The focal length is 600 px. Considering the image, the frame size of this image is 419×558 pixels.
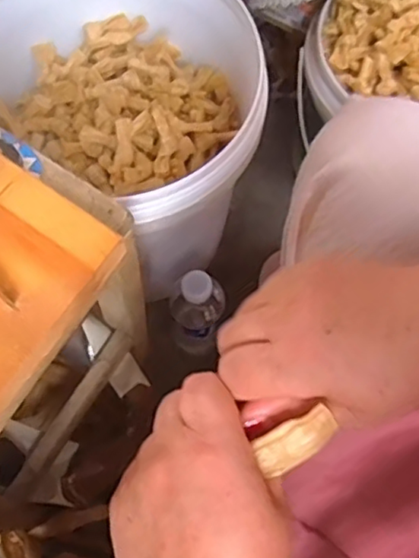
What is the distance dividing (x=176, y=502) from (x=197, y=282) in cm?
38.6

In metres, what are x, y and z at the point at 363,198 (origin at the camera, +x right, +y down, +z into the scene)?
(0.101, -0.054, 0.403)

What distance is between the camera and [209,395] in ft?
0.929

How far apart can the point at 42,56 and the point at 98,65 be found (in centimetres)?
7.0

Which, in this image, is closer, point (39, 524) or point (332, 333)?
point (332, 333)

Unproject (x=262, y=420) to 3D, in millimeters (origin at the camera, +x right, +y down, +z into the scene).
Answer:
(25, 67, 290)

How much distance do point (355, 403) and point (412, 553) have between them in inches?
2.66

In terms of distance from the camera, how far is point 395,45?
666 millimetres

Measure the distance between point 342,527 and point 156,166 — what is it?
1.337 ft

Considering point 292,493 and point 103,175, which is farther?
point 103,175

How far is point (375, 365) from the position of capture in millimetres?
269

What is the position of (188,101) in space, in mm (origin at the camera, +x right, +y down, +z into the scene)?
(-23, -196, 662)

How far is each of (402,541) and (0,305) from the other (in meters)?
0.239

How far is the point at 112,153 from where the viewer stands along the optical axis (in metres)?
0.614

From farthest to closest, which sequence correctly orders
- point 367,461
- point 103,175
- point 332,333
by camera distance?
1. point 103,175
2. point 367,461
3. point 332,333

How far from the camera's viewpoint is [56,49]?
71.3 cm

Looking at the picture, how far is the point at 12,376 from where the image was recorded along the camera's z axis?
337 mm

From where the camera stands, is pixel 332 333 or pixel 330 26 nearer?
pixel 332 333

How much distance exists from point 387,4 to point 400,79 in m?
0.089

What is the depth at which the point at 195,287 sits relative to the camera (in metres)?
0.628

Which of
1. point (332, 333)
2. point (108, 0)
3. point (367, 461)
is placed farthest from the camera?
point (108, 0)

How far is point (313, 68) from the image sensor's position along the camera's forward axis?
2.297 ft

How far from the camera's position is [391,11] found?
0.678 meters
